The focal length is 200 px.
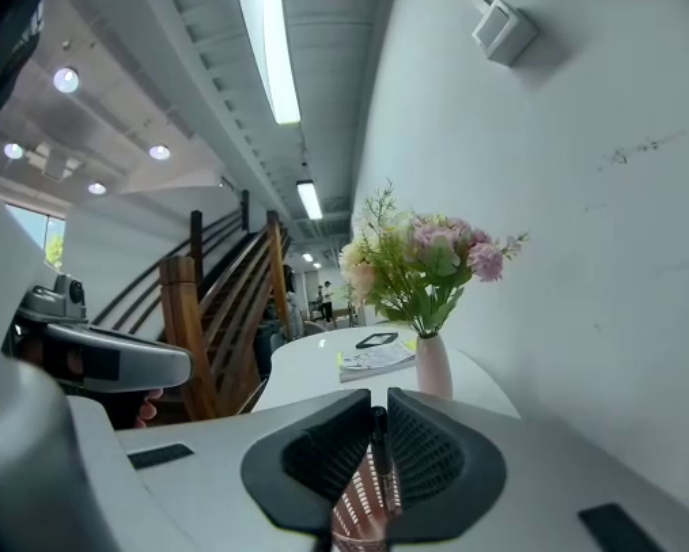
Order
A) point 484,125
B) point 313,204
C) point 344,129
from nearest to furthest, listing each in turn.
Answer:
point 484,125 → point 344,129 → point 313,204

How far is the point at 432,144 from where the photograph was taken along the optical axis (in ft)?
1.701

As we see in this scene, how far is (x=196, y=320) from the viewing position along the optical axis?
1237 mm

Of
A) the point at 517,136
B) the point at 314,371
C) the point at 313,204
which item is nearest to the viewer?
the point at 517,136

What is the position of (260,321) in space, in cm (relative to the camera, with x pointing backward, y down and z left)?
(-297.9, 66.3, 126.7)

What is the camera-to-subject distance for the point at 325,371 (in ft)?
1.911

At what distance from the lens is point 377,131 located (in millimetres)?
1175

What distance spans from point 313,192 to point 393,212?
2.938 m

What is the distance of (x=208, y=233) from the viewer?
13.416 feet

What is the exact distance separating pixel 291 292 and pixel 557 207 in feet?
13.247

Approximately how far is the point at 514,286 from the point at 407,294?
0.210 metres

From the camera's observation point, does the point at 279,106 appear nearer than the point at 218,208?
Yes

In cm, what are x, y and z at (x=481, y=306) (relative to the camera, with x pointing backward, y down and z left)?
(-39.2, 6.6, -30.4)

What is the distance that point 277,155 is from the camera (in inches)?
99.04

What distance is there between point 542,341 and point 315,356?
703 millimetres

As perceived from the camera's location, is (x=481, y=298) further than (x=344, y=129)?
No

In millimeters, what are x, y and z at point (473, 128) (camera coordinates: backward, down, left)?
(-329, -316, -257)

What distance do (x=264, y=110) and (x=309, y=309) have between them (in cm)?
326.1

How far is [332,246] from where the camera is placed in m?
3.955

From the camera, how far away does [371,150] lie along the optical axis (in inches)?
55.82

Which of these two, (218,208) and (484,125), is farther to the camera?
(218,208)

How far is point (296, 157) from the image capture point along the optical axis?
2.596 m

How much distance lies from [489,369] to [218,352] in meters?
1.920
